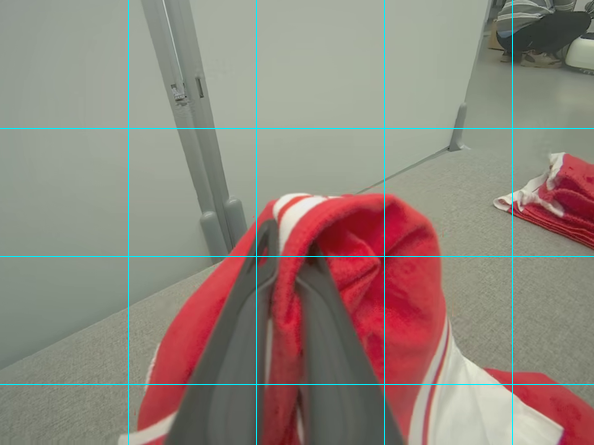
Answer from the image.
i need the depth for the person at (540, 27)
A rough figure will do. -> 208 cm
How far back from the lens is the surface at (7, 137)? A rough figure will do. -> 35 cm
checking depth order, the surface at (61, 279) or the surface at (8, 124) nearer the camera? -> The surface at (8, 124)
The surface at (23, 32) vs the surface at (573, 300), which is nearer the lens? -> The surface at (573, 300)
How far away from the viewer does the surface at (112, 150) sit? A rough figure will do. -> 44 cm
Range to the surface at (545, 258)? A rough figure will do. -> 31 cm
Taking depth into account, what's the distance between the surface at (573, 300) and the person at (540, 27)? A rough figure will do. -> 273 cm
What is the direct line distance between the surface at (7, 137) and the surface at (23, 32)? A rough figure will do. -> 13 cm
